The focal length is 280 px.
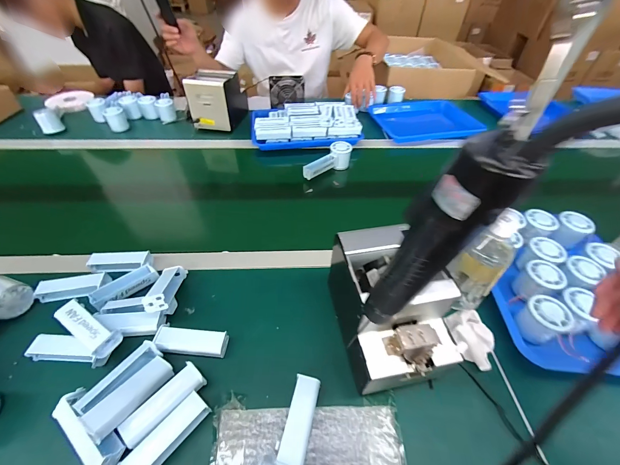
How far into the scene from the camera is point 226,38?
109.1cm

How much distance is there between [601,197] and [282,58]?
1.687 meters

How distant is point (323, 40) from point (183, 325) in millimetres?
1155

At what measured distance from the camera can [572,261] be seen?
474mm

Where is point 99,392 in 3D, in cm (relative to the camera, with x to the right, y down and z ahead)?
(-26.7, 20.3, 35.3)

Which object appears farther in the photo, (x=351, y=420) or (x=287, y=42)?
(x=287, y=42)

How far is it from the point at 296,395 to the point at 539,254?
0.480m

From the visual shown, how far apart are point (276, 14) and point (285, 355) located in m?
1.166

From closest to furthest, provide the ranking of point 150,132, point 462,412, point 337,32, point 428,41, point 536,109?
point 462,412, point 536,109, point 150,132, point 337,32, point 428,41

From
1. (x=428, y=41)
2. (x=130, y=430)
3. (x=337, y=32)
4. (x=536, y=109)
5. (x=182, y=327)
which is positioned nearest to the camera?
(x=130, y=430)

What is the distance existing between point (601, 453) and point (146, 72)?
1.747 metres

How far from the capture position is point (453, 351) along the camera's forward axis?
35.1 cm

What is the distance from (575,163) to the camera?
137.8cm

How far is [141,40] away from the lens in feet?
3.941

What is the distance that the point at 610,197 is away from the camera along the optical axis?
4.492 feet

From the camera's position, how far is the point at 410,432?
360mm

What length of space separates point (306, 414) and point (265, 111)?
0.887 m

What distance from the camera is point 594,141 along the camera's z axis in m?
0.946

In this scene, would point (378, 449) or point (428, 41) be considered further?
point (428, 41)

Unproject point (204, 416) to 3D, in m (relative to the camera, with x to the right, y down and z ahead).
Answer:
(-0.138, 0.242, 0.365)

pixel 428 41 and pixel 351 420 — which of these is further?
pixel 428 41

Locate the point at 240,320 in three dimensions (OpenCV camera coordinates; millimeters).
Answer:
(-118, 149, 472)

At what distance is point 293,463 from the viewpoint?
0.309m
